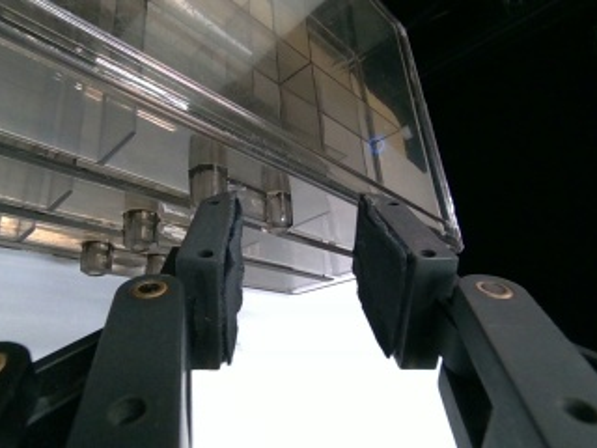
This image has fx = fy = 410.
(1) Give me the range from the camera to the small drawer knob at (278, 206). Measure in inches. Reply in plain English.
Solution: The small drawer knob at (278, 206) lies at roughly 4.2 inches from the camera.
(2) Give me the range from the camera to the spot at pixel (489, 109). Measure in inches. Reply in plain English.
Solution: The spot at pixel (489, 109) lies at roughly 43.6 inches from the camera.
(3) Give me the range from the camera to the spot at pixel (407, 409). Measure in inches. Reply in plain English.
Solution: The spot at pixel (407, 409) lies at roughly 12.2 inches from the camera.
(4) Give me the range from the camera to the spot at pixel (416, 96). Measure in inches. Reply in plain English.
Solution: The spot at pixel (416, 96) lies at roughly 8.3 inches from the camera.
(5) Give me the range from the camera to the spot at pixel (243, 392). Measure in inches. Reply in plain English.
Solution: The spot at pixel (243, 392) lies at roughly 7.8 inches from the camera.
(6) Give me the range from the camera to the spot at pixel (280, 260). Measure in inches. Reply in plain English.
Solution: The spot at pixel (280, 260) lies at roughly 7.0 inches from the camera.
